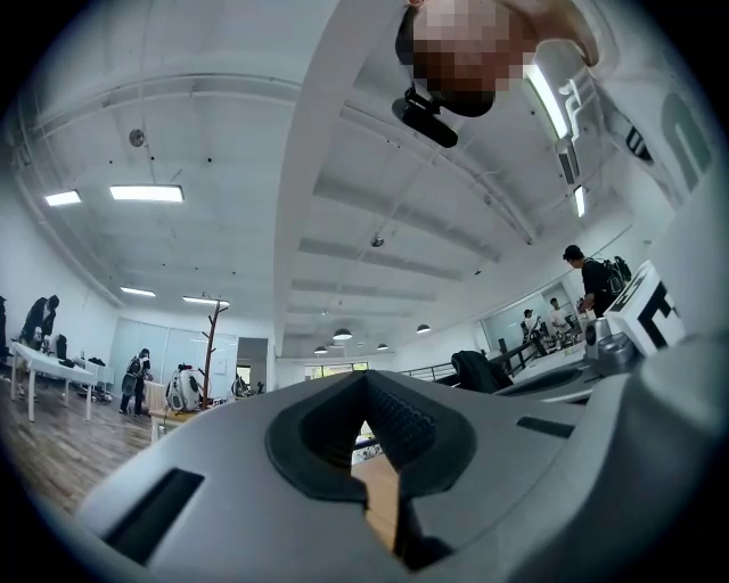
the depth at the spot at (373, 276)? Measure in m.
Looks like 4.375 metres.
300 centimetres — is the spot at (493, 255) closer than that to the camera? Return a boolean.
false
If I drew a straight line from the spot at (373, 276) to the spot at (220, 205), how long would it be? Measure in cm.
About 351.9 centimetres apart.
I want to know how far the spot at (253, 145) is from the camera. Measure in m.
About 1.501 metres from the camera.
